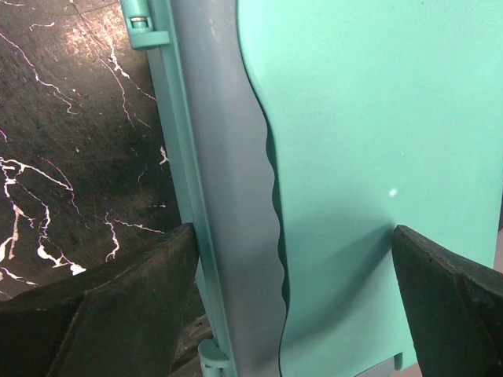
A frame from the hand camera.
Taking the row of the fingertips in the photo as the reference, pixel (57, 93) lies above it.
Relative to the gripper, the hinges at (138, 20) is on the left.
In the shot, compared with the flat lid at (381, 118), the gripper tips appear lower.
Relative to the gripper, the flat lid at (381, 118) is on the right.
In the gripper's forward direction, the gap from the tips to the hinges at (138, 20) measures 22 millimeters.
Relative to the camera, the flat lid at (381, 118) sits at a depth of 126 millimeters.
